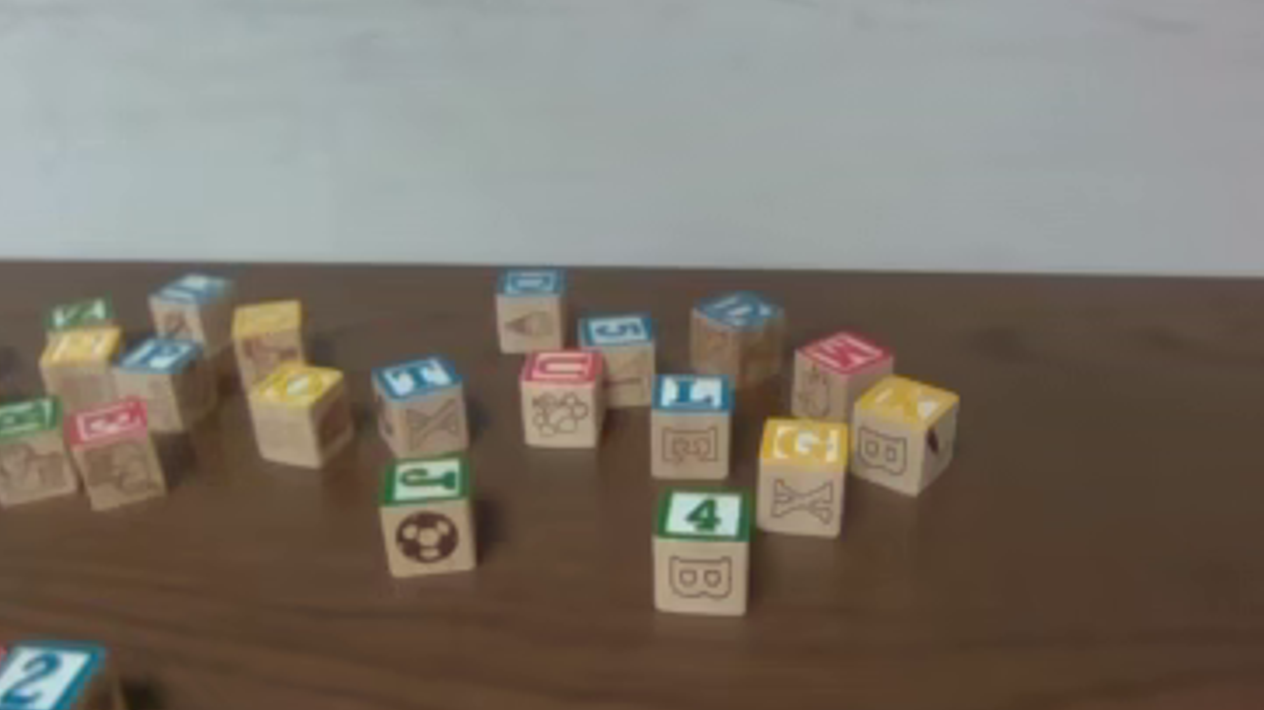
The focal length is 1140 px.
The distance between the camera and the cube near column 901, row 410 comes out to 42.0 cm.
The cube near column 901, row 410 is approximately 4.2 cm in width.
